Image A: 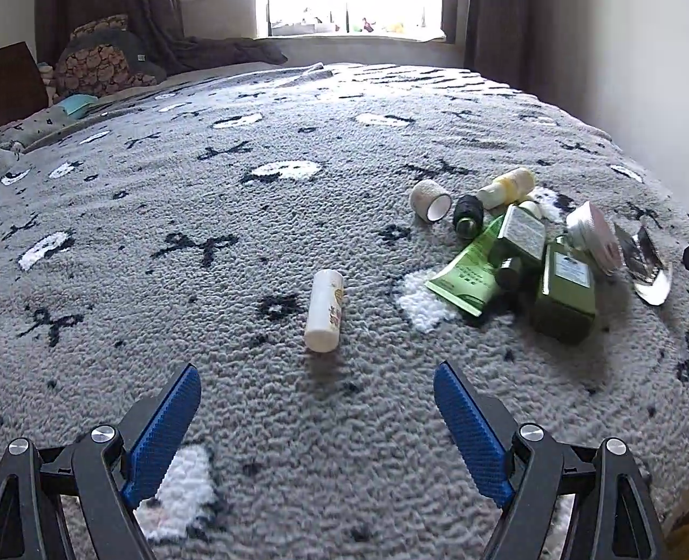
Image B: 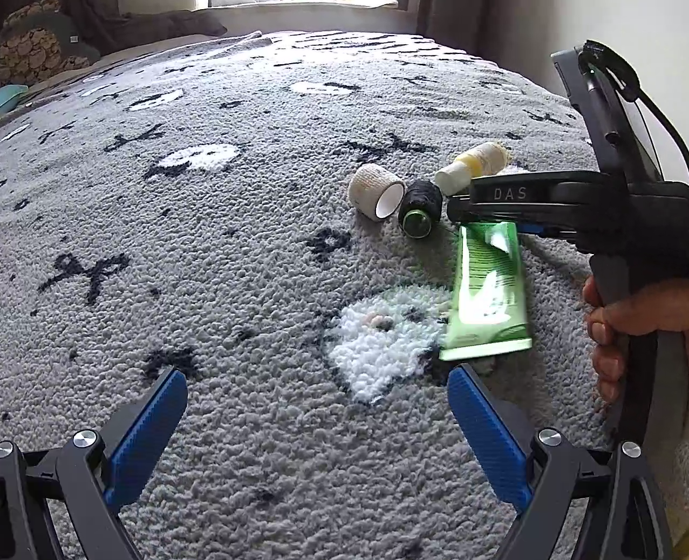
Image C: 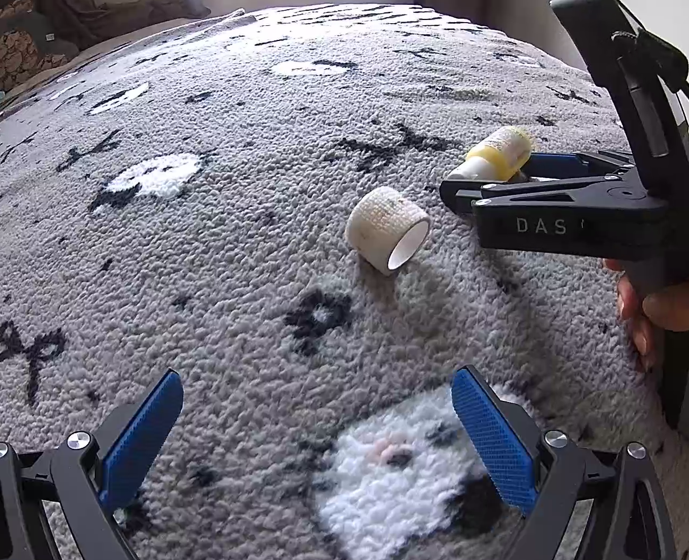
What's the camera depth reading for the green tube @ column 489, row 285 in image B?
About 16.4 centimetres from the camera.
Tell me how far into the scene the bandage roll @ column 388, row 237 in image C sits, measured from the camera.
Approximately 13.6 centimetres.
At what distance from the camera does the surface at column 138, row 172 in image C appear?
About 20.8 centimetres.
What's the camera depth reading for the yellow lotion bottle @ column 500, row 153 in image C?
The depth is 18.0 centimetres.
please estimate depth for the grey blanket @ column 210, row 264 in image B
The depth is 18.7 centimetres.
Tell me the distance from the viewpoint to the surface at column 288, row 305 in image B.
The surface at column 288, row 305 in image B sits about 17.2 centimetres away.
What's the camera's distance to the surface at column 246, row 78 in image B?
Approximately 43.6 centimetres.
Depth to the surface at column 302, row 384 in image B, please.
The surface at column 302, row 384 in image B sits about 14.2 centimetres away.
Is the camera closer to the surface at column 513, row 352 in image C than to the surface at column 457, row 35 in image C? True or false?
True.
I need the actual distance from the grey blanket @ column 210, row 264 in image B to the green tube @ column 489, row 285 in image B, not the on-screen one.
That's roughly 15.9 centimetres.
